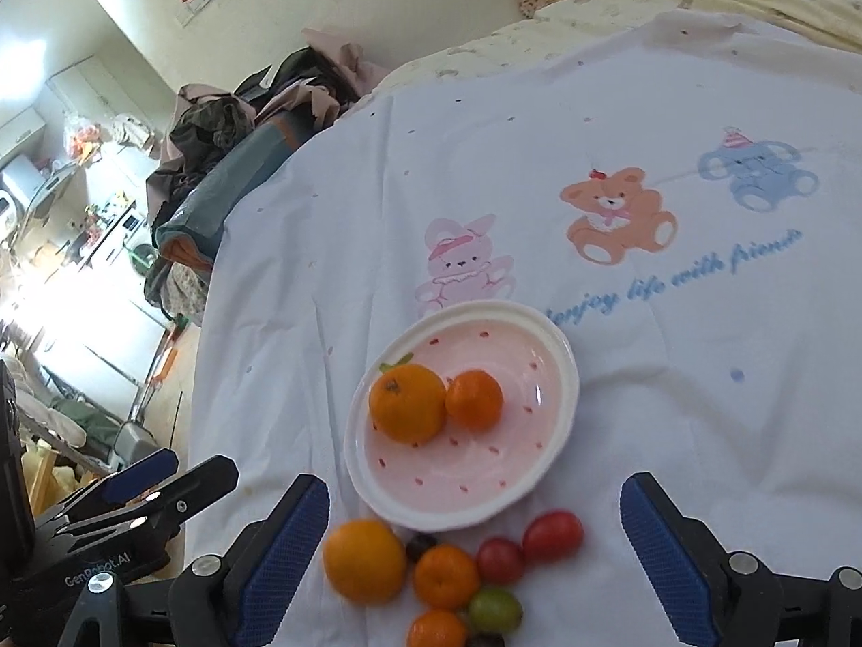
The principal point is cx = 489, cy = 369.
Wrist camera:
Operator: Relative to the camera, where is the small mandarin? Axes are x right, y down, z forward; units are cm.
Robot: (0.0, 2.4, 29.9)
